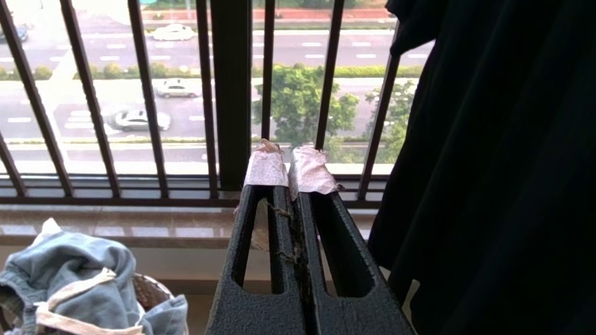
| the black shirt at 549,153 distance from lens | 402 mm |
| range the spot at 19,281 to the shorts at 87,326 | 169 mm |
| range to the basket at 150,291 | 917 mm |
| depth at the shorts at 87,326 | 745 mm |
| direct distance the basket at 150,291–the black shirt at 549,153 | 787 mm |
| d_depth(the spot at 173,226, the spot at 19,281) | 373 mm |
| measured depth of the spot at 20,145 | 1047 mm |
